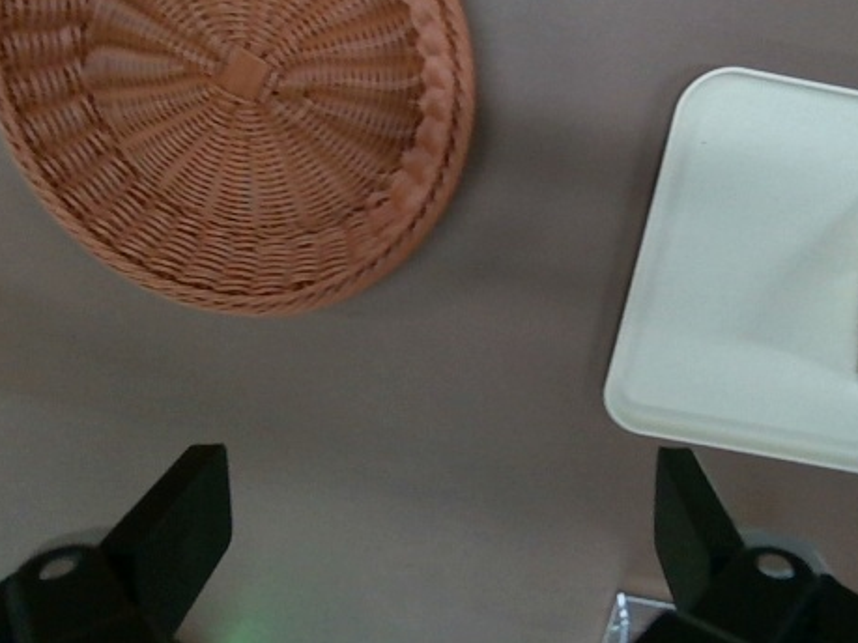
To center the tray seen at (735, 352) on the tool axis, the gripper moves 7.0 in to the right and 3.8 in down.
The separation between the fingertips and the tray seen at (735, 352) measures 15.4 in.
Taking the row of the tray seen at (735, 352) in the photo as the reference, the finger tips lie below it.
